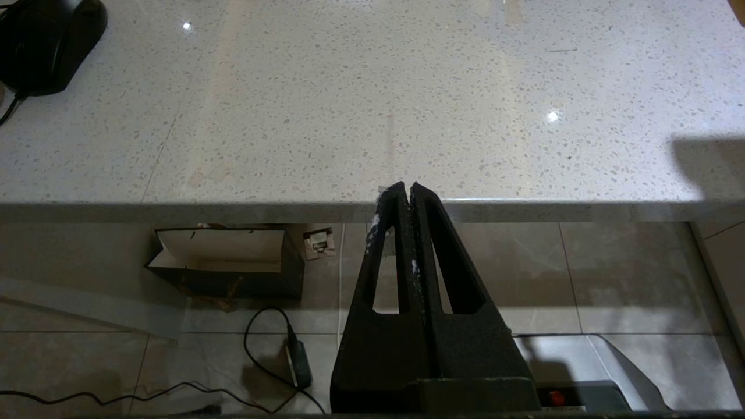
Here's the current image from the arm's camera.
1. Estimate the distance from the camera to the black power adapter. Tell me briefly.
Estimated at 109.6 centimeters.
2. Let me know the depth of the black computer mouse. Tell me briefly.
33.0 centimeters, roughly.
